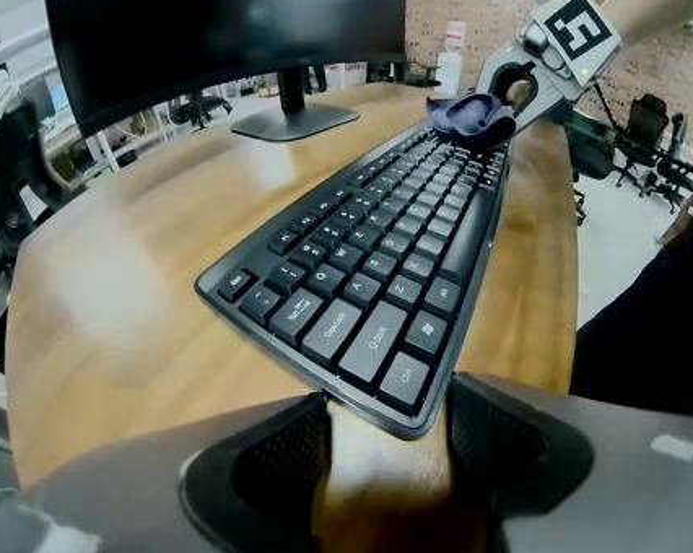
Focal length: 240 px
In this image, the depth of point column 583, row 293 is roughly 1025mm.
Taking depth into account, point column 161, row 254 and point column 436, row 480 are 239mm apart.
Relative to the camera, point column 431, row 290 sits at a depth of 125mm.
For point column 467, row 59 versus point column 161, row 254, closer to the camera is point column 161, row 254.
The estimated depth of point column 436, row 480 from the camera is 83mm.
From the camera's viewpoint, the closer of point column 529, row 339 and point column 392, row 158 is point column 529, row 339.
